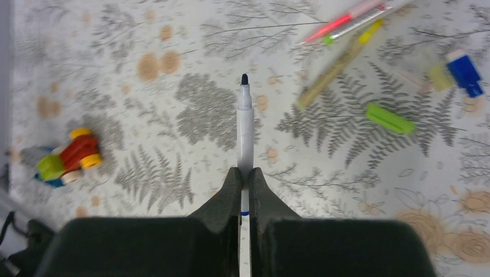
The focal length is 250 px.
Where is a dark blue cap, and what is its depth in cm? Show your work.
Location: (465, 69)
Endpoints: (453, 52), (477, 97)
Span in the image = √((477 - 453)² + (97 - 52)²) = 51 px
Physical span ≈ 3.9 cm
Distance = focal length × physical span / span in the image = 250 × 3.9 / 51 = 19.1 cm
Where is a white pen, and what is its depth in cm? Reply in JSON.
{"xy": [245, 126], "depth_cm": 12.9}
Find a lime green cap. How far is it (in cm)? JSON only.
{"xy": [390, 119], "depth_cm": 21.7}
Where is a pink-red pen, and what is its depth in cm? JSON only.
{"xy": [341, 22], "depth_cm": 23.0}
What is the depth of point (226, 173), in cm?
30.6
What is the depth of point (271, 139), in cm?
27.6
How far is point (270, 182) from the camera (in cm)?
28.1
